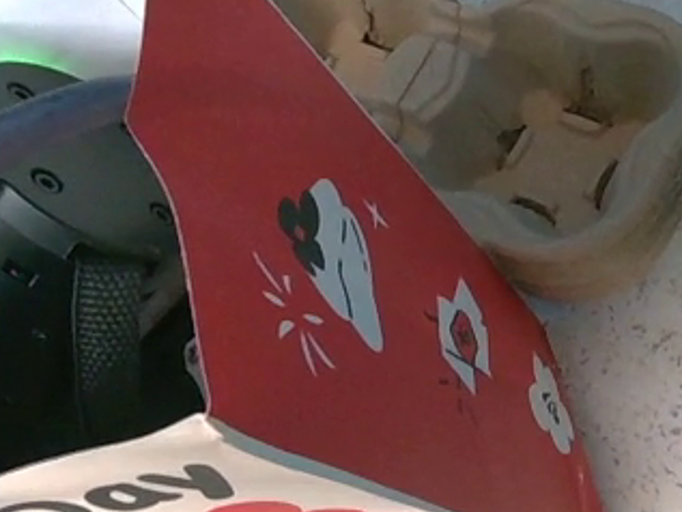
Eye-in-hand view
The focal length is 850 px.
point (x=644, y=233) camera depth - 29.2 cm
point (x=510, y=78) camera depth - 34.2 cm
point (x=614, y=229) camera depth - 28.1 cm
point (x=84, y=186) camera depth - 16.5 cm
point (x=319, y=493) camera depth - 14.0 cm
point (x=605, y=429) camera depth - 33.8 cm
